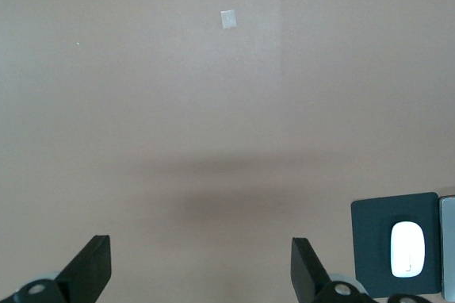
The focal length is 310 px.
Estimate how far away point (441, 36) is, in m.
0.531
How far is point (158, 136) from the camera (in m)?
0.576
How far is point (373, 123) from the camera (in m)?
0.556
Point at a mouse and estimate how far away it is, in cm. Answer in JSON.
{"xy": [408, 249], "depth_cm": 57.2}
